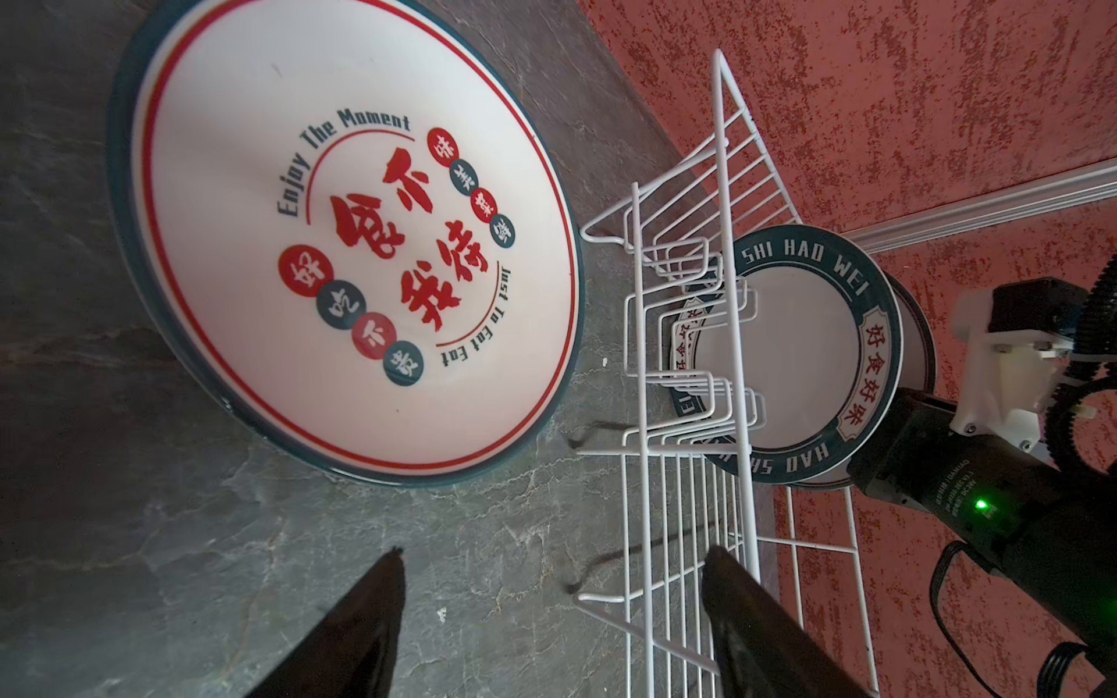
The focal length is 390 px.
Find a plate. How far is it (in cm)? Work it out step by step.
Location: (347, 231)
Edges: (120, 242), (576, 242)
Apparent size = 576 - 120 = 456 px
True size ≈ 19.6 cm
Depth = focal length × true size / apparent size = 390 × 19.6 / 456 = 16.8 cm
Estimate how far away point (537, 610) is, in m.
0.22
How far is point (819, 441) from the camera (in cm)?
25.9
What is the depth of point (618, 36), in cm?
38.9
